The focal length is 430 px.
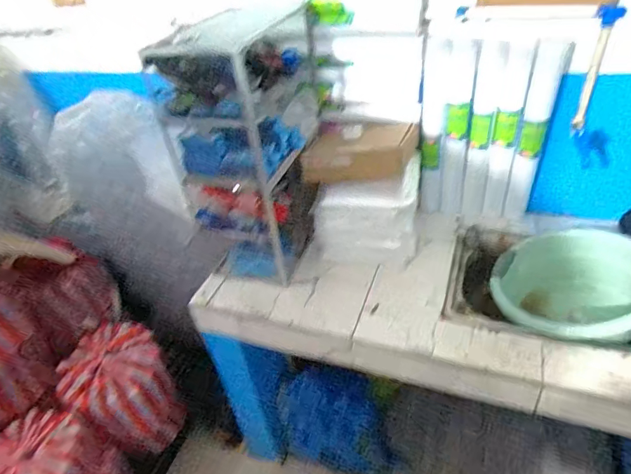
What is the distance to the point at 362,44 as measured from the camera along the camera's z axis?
1109 millimetres

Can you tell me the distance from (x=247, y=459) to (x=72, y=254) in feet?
3.160

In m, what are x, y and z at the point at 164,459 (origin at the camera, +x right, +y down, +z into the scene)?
(-0.531, 0.782, 1.534)

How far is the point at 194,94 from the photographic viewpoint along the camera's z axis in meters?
0.896

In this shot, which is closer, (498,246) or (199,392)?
(498,246)

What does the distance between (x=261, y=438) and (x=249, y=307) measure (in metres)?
0.668

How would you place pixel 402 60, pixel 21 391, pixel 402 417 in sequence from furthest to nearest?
pixel 402 417
pixel 21 391
pixel 402 60

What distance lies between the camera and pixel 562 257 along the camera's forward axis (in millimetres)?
1100

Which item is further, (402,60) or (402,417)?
(402,417)

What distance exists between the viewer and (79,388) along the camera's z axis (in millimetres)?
1318

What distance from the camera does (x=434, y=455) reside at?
1510mm

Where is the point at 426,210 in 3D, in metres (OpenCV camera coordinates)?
(0.339, -0.081, 1.306)

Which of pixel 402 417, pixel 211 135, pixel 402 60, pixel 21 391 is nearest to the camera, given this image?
pixel 211 135

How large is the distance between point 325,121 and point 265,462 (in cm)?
120.9

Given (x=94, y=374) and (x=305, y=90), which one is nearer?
(x=305, y=90)

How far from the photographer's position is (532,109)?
1.073 meters

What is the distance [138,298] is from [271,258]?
2.144ft

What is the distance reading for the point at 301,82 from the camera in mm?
1132

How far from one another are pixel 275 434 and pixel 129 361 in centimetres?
55.9

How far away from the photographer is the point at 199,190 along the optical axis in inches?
41.29

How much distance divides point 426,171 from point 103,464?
51.63 inches

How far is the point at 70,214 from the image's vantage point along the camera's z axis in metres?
1.576

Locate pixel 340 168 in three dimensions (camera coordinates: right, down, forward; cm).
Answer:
(6.5, -17.7, 110.8)
